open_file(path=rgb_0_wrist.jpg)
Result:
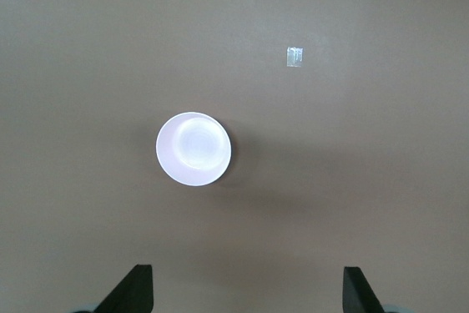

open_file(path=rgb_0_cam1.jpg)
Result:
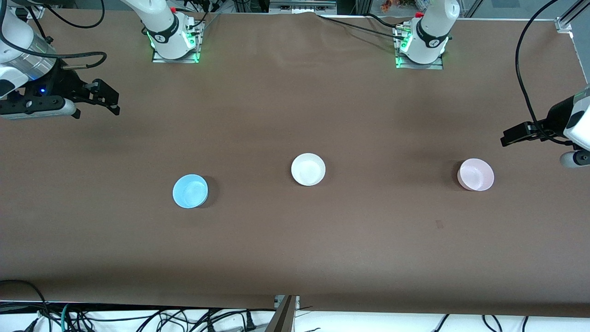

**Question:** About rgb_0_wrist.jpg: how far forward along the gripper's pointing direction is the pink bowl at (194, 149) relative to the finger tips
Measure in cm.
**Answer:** 39.7 cm

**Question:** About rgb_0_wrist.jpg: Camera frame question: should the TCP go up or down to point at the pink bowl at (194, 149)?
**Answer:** Up

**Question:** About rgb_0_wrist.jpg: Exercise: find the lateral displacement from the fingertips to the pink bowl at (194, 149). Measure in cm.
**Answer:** Left by 12.1 cm

